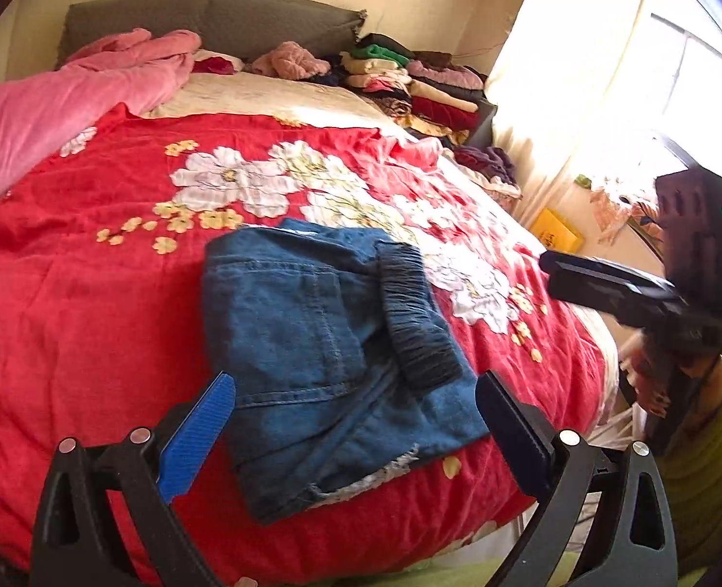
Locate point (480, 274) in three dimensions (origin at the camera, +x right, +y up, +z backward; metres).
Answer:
(0.153, 0.024, -0.360)

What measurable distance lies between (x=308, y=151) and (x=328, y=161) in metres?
0.040

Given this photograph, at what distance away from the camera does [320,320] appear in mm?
184

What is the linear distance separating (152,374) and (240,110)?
0.744m

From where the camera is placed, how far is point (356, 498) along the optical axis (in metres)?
0.152

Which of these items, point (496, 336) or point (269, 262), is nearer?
point (269, 262)

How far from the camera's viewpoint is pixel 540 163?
144.1 centimetres

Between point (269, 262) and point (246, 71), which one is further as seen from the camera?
point (246, 71)

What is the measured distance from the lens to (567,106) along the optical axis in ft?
3.819

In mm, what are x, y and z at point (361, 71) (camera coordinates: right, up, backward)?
(14, 1329, -1427)

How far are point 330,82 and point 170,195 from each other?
1.573m

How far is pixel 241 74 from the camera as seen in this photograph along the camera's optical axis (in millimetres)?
1178

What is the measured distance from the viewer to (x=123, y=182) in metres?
0.247

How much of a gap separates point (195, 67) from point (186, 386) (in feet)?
5.627

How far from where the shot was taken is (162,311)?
18.3 centimetres

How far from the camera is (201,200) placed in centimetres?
27.9

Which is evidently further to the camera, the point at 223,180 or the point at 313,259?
the point at 223,180
